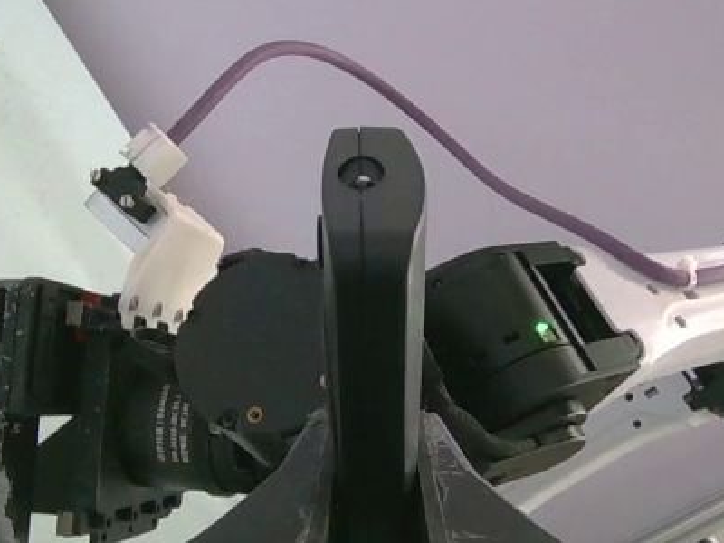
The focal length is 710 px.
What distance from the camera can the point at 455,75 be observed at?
81.2 cm

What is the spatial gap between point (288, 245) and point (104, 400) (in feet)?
1.96

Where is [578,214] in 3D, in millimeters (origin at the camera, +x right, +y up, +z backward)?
(247, 64, -803)

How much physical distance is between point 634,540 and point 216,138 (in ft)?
2.31

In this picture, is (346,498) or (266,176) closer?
(346,498)

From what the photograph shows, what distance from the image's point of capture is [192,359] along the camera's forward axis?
0.664 feet

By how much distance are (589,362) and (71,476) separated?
7.96 inches

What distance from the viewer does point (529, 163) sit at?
807 mm

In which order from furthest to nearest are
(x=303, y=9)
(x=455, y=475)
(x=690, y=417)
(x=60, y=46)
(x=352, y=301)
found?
1. (x=303, y=9)
2. (x=60, y=46)
3. (x=690, y=417)
4. (x=455, y=475)
5. (x=352, y=301)

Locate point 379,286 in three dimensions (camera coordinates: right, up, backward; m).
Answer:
(0.002, -0.002, -0.082)

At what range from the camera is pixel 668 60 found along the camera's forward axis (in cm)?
77.2

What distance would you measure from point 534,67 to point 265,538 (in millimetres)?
785

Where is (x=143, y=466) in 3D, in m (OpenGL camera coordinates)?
(-0.085, -0.076, -0.273)

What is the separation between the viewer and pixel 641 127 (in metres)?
0.78

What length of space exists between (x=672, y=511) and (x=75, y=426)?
766mm

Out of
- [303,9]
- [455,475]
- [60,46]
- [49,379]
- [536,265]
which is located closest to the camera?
[455,475]

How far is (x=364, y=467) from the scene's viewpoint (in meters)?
0.10

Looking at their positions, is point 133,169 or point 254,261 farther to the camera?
point 133,169

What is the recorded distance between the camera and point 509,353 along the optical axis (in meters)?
0.26

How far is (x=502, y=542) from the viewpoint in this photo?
0.266 feet

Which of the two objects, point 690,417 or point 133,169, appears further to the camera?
point 690,417

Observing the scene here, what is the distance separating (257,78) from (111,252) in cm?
32.7

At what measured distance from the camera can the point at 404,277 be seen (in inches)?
3.23
